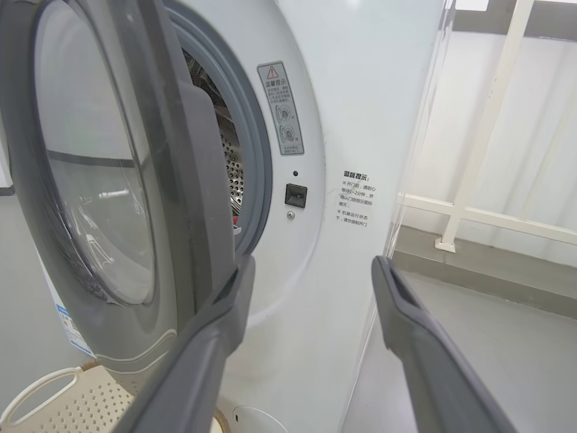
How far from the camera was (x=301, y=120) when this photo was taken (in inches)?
10.39

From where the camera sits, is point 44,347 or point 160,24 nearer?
point 160,24

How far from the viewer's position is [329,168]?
25.1 centimetres

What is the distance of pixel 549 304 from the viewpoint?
84.6cm

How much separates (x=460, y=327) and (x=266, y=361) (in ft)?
2.159

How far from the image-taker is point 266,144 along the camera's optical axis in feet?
0.951

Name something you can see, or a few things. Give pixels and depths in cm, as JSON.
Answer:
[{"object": "washing machine", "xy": [362, 120], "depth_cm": 22.5}, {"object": "white railing", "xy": [482, 138], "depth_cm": 84.0}]

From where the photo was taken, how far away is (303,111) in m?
0.259

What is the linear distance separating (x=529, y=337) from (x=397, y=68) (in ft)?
2.986

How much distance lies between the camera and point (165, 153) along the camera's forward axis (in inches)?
5.99

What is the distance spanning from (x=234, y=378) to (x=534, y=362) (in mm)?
744

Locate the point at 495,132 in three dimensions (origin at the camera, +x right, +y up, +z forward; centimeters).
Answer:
(65.8, 26.7, 89.7)

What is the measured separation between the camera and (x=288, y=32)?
0.758ft

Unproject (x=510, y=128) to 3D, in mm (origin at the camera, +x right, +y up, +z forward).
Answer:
(695, 274, 878)

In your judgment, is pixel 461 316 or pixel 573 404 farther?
pixel 461 316

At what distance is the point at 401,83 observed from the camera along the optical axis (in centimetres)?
20.5

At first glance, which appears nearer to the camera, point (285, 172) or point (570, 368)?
point (285, 172)

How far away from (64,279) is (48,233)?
6.9cm
